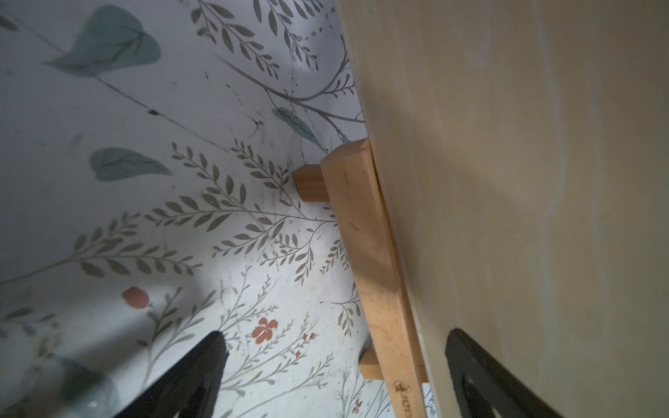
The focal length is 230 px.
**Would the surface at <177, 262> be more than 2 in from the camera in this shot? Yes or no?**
Yes.

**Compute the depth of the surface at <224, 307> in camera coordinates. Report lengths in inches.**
About 4.5 in.

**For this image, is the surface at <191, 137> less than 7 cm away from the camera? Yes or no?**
No.

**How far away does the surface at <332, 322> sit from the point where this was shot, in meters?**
About 0.169 m.

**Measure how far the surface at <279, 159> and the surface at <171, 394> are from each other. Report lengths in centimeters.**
About 10.0 cm.

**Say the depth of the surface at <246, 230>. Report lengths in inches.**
About 4.7 in.

